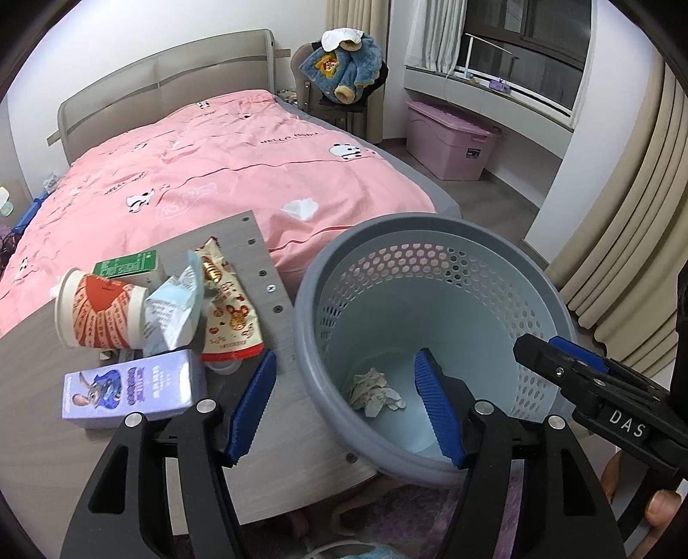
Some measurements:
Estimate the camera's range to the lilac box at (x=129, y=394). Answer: Roughly 131 mm.
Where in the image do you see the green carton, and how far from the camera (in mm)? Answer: (x=124, y=265), 186 mm
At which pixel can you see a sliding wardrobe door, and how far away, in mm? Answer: This image doesn't seem to have a sliding wardrobe door in it.
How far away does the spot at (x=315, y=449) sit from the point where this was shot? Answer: 154 mm.
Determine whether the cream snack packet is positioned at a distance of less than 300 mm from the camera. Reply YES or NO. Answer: YES
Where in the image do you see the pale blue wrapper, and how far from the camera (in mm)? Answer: (x=174, y=310), 142 mm
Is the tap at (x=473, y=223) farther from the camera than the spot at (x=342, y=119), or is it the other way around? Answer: This photo doesn't show any tap.
